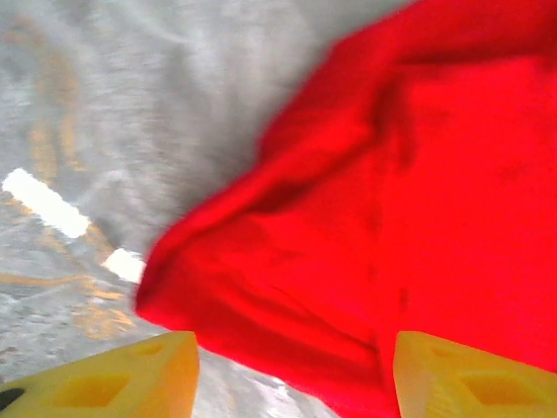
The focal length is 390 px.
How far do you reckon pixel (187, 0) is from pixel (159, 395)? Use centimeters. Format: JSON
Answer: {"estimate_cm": 12.6}
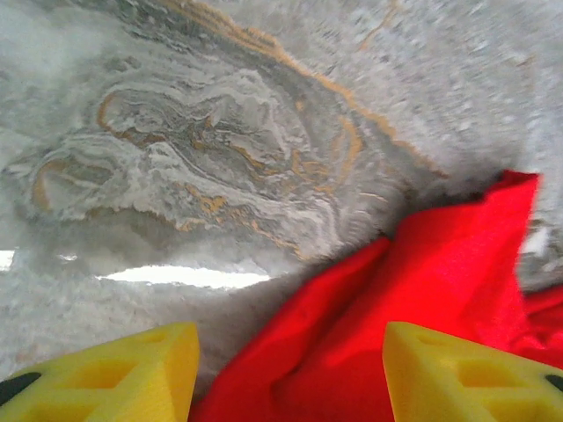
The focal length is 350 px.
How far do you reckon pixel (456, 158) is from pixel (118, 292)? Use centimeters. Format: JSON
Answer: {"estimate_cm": 13.1}
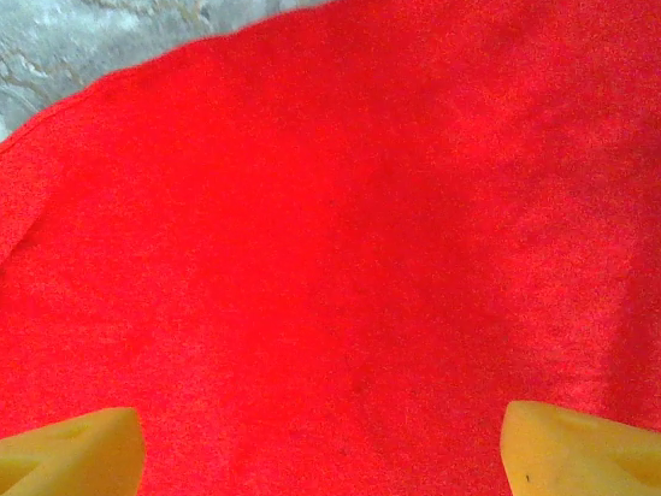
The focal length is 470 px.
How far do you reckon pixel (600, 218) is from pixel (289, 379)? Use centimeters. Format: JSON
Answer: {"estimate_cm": 11.8}
